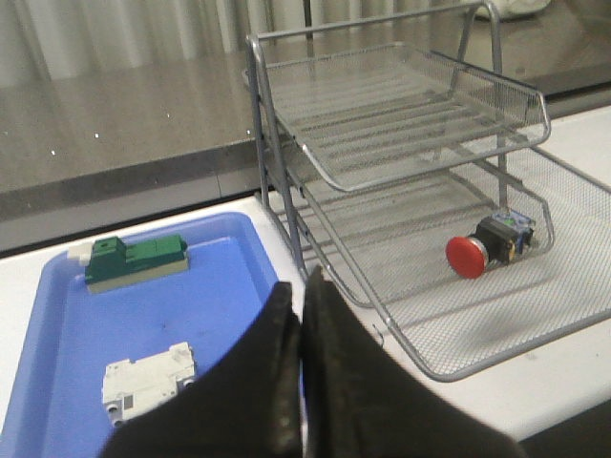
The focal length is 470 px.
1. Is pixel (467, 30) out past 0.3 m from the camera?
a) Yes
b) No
a) Yes
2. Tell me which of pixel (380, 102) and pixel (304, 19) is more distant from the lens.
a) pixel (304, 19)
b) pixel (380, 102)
a) pixel (304, 19)
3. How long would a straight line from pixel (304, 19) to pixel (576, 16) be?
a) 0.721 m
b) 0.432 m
a) 0.721 m
